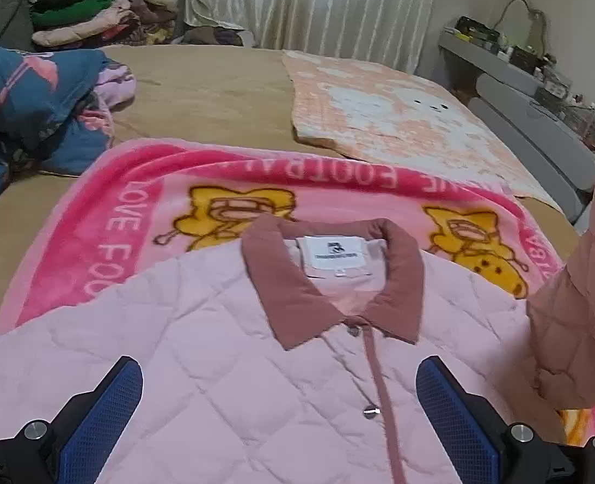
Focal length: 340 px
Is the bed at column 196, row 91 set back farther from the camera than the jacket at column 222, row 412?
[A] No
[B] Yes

[B] Yes

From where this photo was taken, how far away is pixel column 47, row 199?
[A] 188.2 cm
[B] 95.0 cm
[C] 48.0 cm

[C] 48.0 cm

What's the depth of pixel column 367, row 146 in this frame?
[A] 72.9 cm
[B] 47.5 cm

[A] 72.9 cm

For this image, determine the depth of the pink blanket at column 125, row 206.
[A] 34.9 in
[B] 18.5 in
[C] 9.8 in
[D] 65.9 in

[B] 18.5 in

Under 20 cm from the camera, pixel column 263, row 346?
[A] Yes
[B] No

[B] No

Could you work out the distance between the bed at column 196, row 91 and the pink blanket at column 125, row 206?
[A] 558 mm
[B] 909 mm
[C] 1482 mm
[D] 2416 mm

[A] 558 mm

